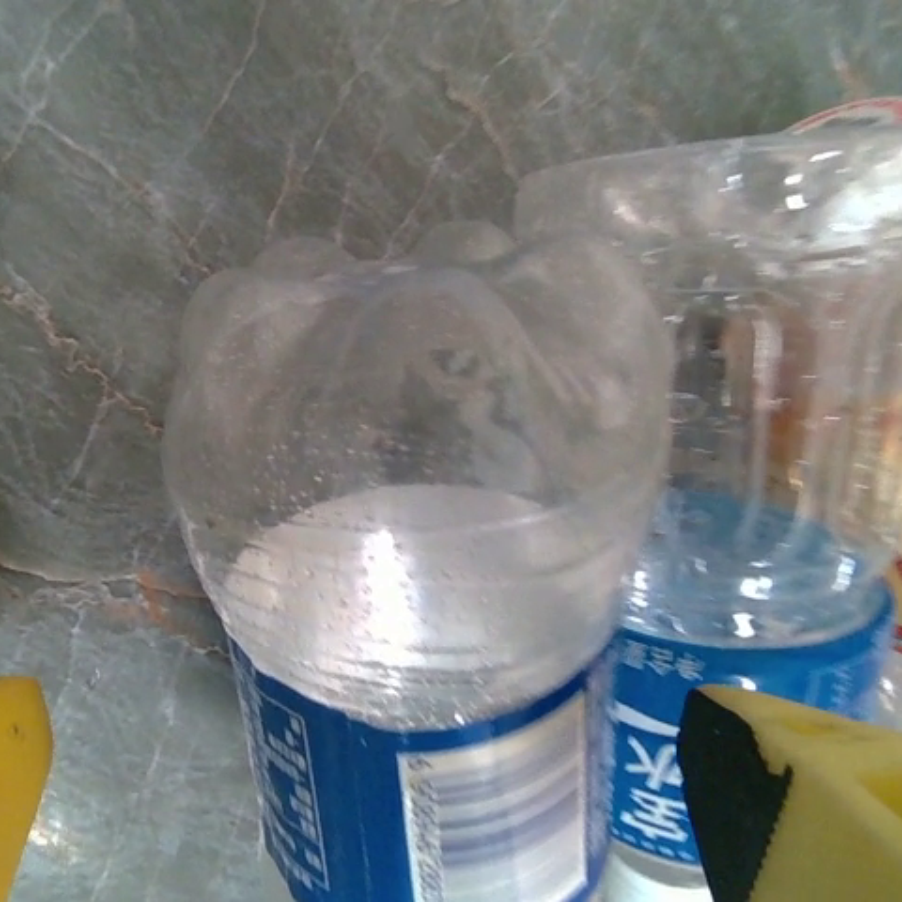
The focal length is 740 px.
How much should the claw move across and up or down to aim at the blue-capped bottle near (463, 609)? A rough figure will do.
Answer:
1 centimetre right and 2 centimetres up
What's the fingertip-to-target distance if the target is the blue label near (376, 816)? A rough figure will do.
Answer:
1 centimetre
